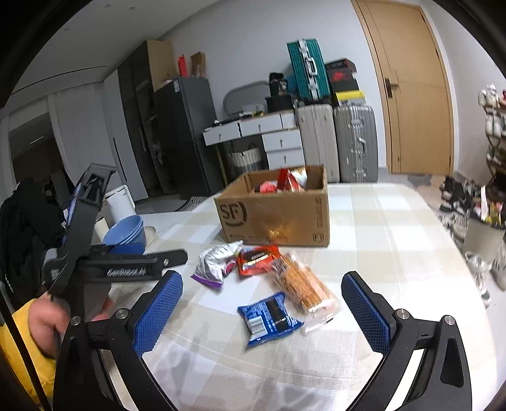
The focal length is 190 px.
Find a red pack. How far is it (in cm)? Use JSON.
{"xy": [258, 261], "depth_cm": 30.4}
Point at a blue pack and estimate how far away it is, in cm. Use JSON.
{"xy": [269, 316], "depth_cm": 20.2}
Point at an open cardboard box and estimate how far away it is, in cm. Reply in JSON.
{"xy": [278, 218], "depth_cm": 33.3}
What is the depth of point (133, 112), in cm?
211.0
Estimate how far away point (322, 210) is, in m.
0.300
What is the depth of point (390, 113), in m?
1.528
